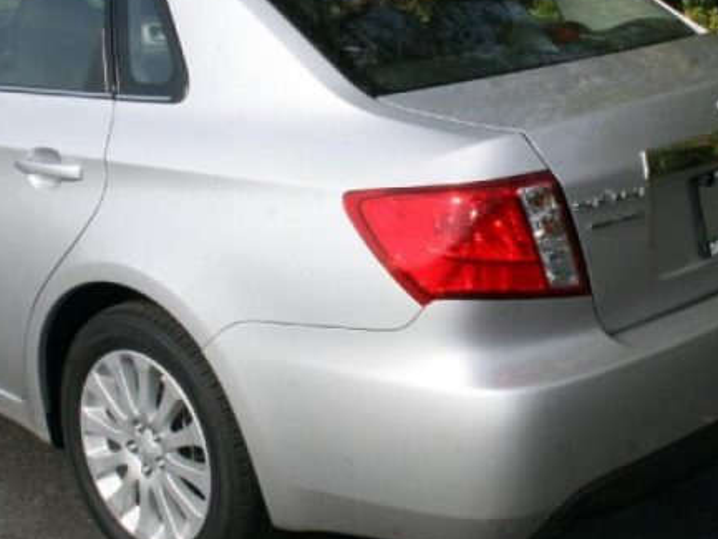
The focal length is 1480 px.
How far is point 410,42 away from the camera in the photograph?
351 cm

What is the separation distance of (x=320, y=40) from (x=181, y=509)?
1166mm

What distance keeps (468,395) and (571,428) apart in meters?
0.23

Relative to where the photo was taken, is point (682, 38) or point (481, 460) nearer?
point (481, 460)

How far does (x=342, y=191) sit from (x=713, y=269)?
0.92 metres

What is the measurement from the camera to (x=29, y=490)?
4.19m

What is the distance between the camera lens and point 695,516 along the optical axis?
400 centimetres

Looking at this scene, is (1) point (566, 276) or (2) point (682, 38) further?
(2) point (682, 38)

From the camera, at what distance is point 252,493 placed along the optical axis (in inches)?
132

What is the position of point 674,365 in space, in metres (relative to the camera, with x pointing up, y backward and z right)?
(-0.20, -3.23, 0.67)

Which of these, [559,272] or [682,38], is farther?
[682,38]

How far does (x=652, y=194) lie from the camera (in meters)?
3.25

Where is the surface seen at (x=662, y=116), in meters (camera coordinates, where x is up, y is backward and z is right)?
(0.34, -3.31, 0.67)

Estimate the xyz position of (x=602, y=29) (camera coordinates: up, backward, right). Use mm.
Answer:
(633, -3917, 640)

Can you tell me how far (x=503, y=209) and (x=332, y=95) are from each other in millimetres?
491

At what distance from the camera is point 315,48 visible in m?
3.37

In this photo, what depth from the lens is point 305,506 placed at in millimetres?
3248

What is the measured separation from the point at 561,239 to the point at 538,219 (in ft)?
0.24

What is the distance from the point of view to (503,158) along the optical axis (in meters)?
3.04

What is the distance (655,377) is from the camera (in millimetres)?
3188

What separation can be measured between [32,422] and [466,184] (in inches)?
60.2
